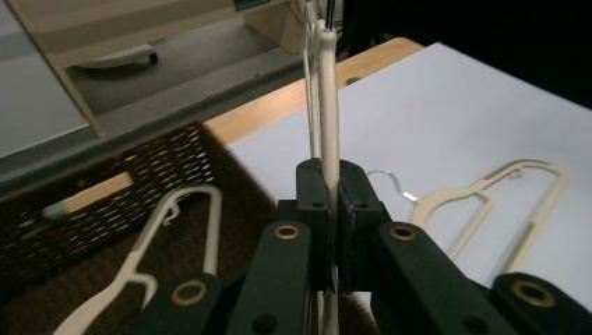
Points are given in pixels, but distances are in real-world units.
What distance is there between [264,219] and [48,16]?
4.086ft

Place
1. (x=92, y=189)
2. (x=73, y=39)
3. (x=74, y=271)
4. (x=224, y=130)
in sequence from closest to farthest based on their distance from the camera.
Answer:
(x=74, y=271), (x=92, y=189), (x=224, y=130), (x=73, y=39)

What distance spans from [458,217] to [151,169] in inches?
15.15

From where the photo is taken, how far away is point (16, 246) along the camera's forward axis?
0.29 m

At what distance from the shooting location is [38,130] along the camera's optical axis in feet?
3.87

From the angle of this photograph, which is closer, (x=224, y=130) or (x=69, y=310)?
(x=69, y=310)

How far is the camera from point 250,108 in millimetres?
571

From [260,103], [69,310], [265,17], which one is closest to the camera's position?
[69,310]

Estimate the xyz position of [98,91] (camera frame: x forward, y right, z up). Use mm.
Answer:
(1580, -1040, 401)

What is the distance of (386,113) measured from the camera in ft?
1.75

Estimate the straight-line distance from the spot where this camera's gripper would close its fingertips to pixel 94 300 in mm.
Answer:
264

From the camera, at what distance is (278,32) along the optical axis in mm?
1850

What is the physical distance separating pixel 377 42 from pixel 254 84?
0.69 meters

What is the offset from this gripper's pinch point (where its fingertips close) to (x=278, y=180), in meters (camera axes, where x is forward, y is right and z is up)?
(0.319, -0.035, -0.011)

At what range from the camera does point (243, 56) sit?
181.8 centimetres

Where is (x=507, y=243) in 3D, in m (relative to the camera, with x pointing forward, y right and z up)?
(0.370, 0.260, -0.094)

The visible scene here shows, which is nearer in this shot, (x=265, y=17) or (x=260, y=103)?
(x=260, y=103)

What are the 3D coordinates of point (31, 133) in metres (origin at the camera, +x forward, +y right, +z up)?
(1.171, -1.032, 0.134)

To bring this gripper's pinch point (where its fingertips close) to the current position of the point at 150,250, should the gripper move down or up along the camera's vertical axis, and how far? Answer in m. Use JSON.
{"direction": "down", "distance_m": 0.090}

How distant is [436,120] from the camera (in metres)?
0.52

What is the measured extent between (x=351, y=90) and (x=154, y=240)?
0.42 m

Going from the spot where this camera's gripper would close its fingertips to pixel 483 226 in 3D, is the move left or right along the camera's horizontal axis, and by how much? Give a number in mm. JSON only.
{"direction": "right", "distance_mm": 231}

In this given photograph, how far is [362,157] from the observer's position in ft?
1.53

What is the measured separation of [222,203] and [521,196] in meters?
0.41

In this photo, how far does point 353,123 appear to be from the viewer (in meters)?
0.52

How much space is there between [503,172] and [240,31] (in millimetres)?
1958

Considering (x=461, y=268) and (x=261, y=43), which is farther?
(x=261, y=43)
